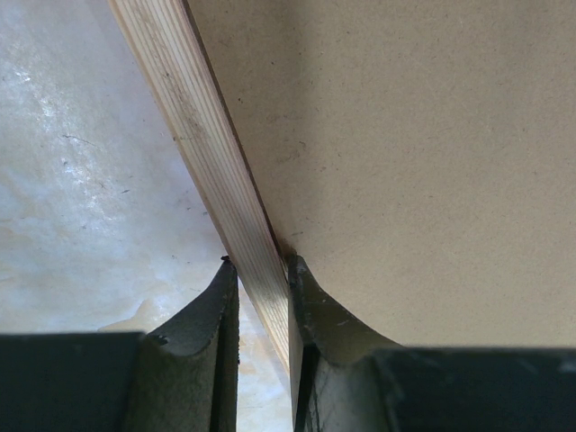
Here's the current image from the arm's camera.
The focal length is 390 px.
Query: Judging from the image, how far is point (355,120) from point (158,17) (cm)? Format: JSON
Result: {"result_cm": 6.9}
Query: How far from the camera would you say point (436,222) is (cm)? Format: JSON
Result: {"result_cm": 16.5}
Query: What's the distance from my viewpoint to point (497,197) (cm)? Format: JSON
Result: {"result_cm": 16.4}
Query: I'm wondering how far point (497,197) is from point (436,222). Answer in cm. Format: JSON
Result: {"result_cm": 2.6}
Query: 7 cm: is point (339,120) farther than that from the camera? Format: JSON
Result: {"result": true}
